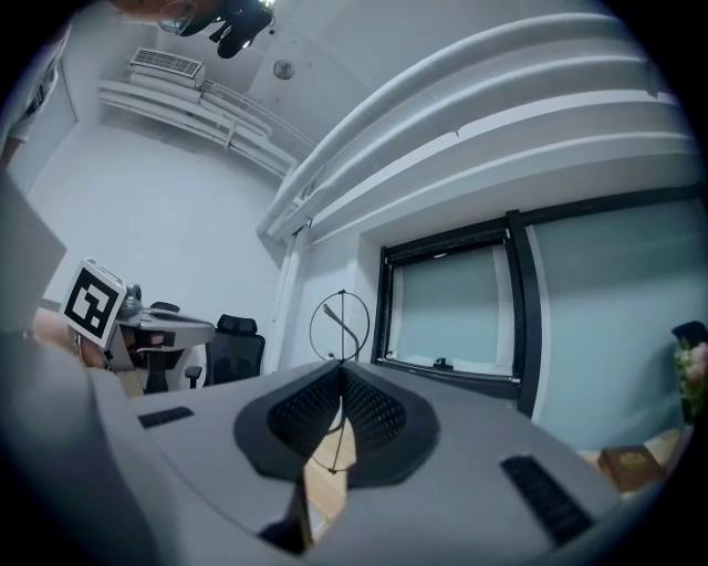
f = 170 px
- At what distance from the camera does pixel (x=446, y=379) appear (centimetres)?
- 75 centimetres
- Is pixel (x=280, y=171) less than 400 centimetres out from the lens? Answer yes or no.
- Yes
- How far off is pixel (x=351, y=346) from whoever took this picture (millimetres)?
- 1004 millimetres
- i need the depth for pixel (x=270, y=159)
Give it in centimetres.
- 152 centimetres
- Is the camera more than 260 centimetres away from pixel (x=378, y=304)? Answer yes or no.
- No
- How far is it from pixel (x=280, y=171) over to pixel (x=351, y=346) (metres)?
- 1.95 metres
